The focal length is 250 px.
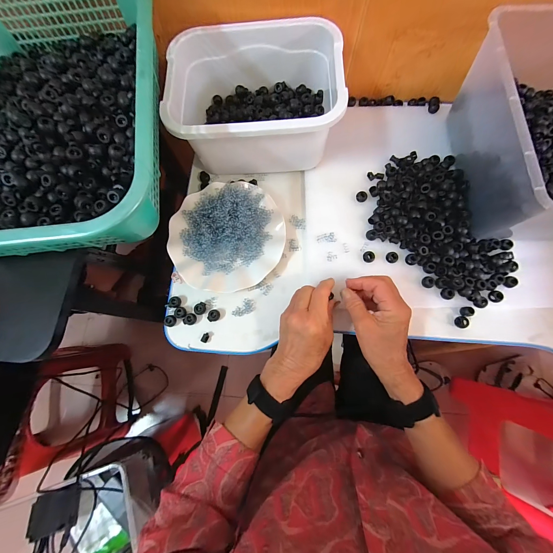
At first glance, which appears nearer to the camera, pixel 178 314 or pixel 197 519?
pixel 197 519

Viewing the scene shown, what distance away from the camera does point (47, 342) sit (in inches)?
11.54

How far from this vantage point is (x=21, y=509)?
53.9 cm

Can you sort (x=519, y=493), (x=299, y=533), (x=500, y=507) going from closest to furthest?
(x=299, y=533)
(x=500, y=507)
(x=519, y=493)

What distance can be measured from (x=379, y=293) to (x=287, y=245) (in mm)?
166

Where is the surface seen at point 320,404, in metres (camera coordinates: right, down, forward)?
(0.080, 0.233, 0.459)

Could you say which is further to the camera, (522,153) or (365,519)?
(522,153)

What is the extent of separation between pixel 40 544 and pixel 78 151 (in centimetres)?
78.6

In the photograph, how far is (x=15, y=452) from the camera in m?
0.573

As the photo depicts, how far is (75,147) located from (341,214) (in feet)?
1.191

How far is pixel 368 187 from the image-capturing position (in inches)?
16.58

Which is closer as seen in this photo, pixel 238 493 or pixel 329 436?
pixel 238 493

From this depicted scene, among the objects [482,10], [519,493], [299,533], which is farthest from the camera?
[519,493]

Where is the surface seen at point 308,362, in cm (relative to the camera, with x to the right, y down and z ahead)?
(4.0, 10.7, 31.5)

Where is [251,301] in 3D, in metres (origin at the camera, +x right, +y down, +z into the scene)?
(-0.039, 0.039, 0.396)

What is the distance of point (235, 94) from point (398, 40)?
0.275 m

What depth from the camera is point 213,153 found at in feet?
1.310

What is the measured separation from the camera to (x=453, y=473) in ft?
0.925

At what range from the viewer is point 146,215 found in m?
0.292

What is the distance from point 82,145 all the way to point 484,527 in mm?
599

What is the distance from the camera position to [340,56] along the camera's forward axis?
1.153 feet

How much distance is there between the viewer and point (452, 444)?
11.38 inches

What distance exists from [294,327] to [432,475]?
23.3 centimetres
